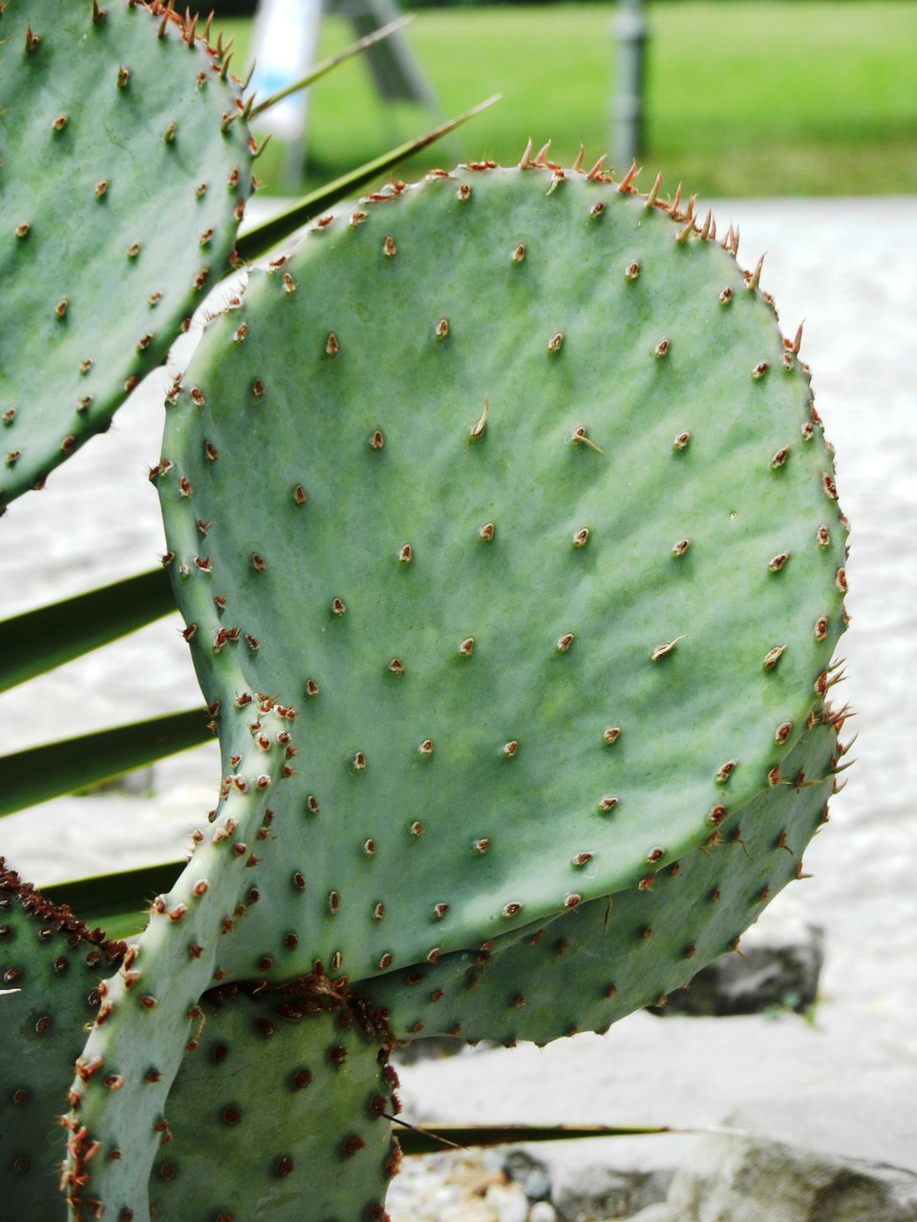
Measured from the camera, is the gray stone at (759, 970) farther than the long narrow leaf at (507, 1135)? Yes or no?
yes
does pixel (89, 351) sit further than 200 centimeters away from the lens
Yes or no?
no
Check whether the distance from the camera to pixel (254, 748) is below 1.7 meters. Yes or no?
yes
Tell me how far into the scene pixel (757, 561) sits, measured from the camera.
~87.6 centimeters
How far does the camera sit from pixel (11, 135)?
~96.0 centimeters
